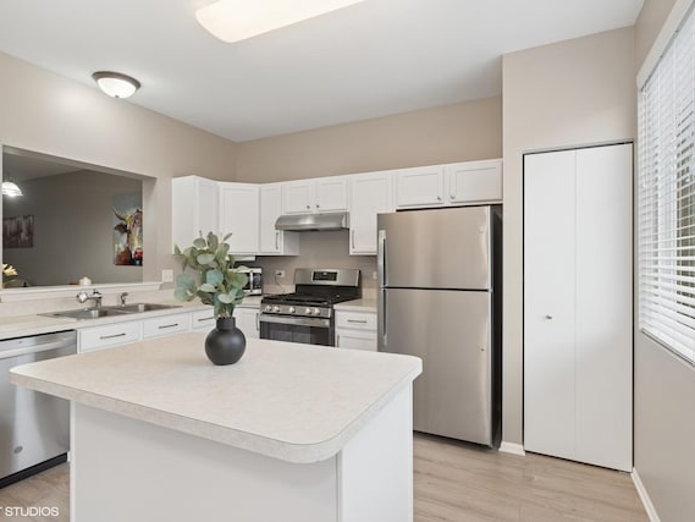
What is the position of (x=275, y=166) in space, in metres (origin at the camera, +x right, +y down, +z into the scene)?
(-0.84, -1.09, 4.56)

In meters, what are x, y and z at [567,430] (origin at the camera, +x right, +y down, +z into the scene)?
(1.41, 1.09, 2.51)

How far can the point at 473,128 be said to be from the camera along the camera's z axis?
3528 mm

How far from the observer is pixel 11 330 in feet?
7.46

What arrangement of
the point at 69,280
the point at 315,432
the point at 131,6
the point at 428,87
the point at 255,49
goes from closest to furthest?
the point at 315,432, the point at 131,6, the point at 255,49, the point at 428,87, the point at 69,280

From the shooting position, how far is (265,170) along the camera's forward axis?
4625 mm

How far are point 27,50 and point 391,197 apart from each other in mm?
2835

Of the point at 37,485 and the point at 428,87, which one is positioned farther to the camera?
the point at 428,87

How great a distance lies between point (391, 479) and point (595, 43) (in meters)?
2.78

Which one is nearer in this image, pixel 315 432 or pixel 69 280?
pixel 315 432

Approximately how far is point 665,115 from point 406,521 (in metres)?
2.21

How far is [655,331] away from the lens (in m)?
2.04

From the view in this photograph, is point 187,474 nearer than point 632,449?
Yes

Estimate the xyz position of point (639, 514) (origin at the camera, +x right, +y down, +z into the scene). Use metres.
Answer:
(1.50, 1.30, 2.01)

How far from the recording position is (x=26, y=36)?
2505 mm

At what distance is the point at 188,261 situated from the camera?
1402 mm

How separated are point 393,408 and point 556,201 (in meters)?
1.90

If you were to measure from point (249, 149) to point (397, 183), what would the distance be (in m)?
2.16

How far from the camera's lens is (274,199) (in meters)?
4.14

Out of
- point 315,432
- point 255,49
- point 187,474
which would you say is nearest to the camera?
point 315,432

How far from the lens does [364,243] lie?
11.9 feet

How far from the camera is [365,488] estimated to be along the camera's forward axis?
113 centimetres

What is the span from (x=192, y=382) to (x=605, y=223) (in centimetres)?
247
